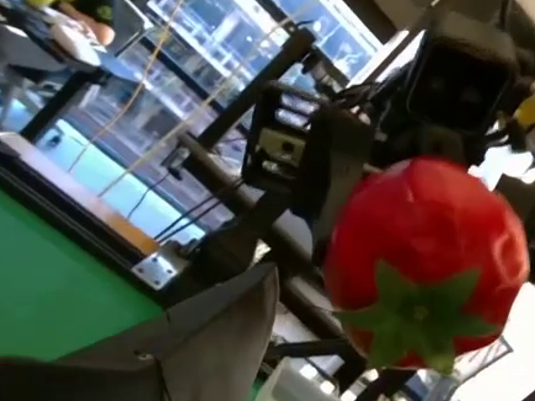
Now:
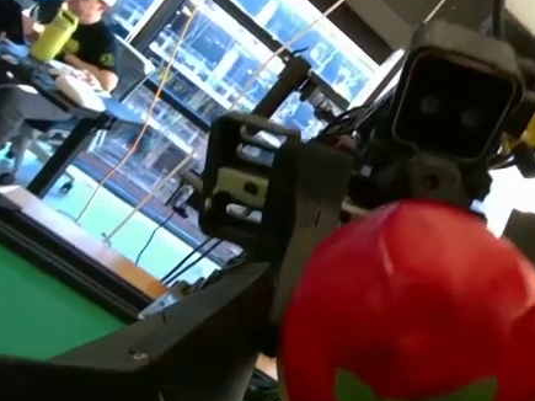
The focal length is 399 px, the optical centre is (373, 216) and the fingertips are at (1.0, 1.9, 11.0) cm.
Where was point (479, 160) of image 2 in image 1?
[477, 133]
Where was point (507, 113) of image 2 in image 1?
[502, 95]
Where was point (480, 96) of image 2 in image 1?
[480, 79]
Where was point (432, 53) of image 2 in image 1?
[445, 42]
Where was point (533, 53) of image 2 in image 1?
[530, 44]
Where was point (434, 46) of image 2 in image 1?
[448, 36]
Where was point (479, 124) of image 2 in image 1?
[478, 101]
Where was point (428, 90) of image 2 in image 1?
[438, 72]
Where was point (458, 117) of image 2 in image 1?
[460, 95]
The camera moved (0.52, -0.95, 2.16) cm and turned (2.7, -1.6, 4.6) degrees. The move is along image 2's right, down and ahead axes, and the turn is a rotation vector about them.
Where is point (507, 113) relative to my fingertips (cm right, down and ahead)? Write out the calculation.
In image 1: (502, 95)
Lens distortion: small
Without the rotation = (502, 95) rotated by (-2.7, 1.6, -4.6) degrees = (503, 104)
Parallax in y = 104 - 113 = -9 px, too small to triangulate
Depth ~ 16.8 cm
Right of the camera = (x - centre x) * depth / focal length = (507 - 373) * 16.8 / 399 = 5.6 cm
Down from the camera = (y - centre y) * depth / focal length = (113 - 216) * 16.8 / 399 = -4.3 cm
From the fingertips = (right, down, depth) - fingertips = (5.6, -4.3, 16.8) - (1.0, 1.9, 11.0) = (4.6, -6.2, 5.8) cm
Is that point where the fingertips would close? no
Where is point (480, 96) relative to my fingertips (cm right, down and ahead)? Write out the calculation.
In image 1: (480, 79)
Lens distortion: small
Without the rotation = (480, 79) rotated by (-2.7, 1.6, -4.6) degrees = (480, 90)
Parallax in y = 90 - 96 = -6 px, too small to triangulate
Depth ~ 16.4 cm
Right of the camera = (x - centre x) * depth / focal length = (480 - 373) * 16.4 / 399 = 4.4 cm
Down from the camera = (y - centre y) * depth / focal length = (96 - 216) * 16.4 / 399 = -4.9 cm
From the fingertips = (right, down, depth) - fingertips = (4.4, -4.9, 16.4) - (1.0, 1.9, 11.0) = (3.4, -6.8, 5.4) cm
Is that point where the fingertips would close? no
